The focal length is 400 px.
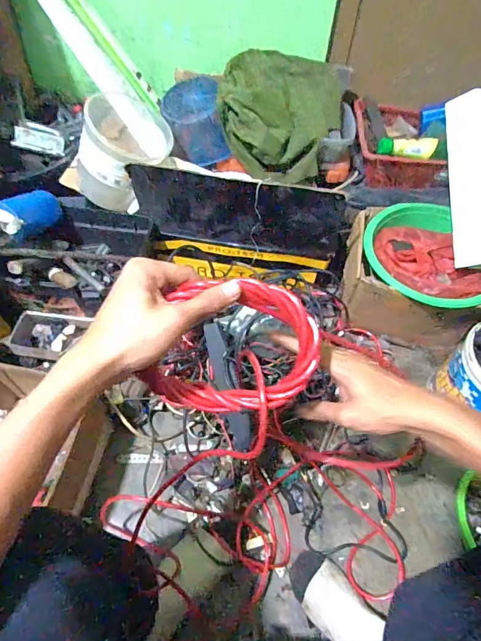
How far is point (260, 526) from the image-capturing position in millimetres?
699

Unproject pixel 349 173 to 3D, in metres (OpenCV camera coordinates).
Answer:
(0.252, -0.338, 0.912)

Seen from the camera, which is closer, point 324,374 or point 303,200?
point 324,374

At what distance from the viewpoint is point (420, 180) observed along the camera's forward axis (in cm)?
84.6

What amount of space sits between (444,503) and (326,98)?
858 mm

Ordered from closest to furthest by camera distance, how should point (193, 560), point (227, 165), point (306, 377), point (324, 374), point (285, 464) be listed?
point (306, 377)
point (324, 374)
point (193, 560)
point (285, 464)
point (227, 165)

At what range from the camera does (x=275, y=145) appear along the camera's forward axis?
800 millimetres

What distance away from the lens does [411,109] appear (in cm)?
98.3

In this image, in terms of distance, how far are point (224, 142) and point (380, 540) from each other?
82.9cm

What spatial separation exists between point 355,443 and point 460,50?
2.925 ft

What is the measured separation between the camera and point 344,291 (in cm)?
90.8

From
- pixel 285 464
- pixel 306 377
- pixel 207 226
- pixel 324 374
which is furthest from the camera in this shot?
pixel 207 226

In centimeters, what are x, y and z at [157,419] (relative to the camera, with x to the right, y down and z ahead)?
(-16.7, 19.9, 79.6)

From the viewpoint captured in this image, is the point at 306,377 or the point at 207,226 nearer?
the point at 306,377

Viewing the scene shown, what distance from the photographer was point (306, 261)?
2.882 ft

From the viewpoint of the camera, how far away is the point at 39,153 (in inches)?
34.09

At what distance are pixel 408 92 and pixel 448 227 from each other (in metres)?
0.421

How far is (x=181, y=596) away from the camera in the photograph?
1.800ft

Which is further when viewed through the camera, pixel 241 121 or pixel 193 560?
pixel 241 121

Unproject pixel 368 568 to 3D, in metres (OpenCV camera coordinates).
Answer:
(0.226, 0.438, 0.698)

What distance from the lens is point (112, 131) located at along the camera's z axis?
3.147ft

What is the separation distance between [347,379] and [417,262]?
52.3 centimetres

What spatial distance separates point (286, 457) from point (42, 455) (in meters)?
0.566
